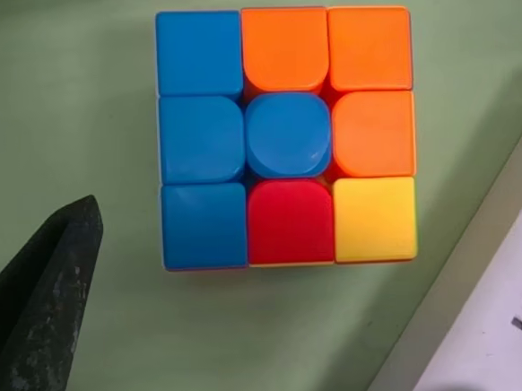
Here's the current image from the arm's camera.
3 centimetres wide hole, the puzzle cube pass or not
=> No.
